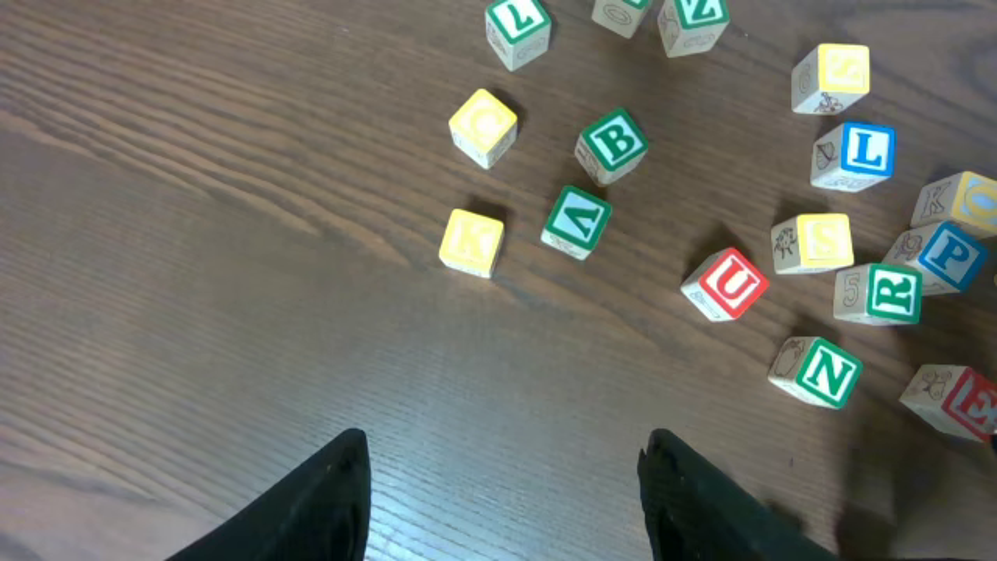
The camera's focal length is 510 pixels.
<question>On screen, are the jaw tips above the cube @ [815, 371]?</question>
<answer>no</answer>
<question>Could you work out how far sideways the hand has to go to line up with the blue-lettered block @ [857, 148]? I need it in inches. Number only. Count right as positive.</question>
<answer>+8.0</answer>
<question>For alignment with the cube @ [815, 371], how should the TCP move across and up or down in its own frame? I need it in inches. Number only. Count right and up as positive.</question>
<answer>[+6.7, -3.6]</answer>
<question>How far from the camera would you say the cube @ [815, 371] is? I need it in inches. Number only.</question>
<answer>10.8</answer>
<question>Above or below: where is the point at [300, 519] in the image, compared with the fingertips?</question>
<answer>below</answer>
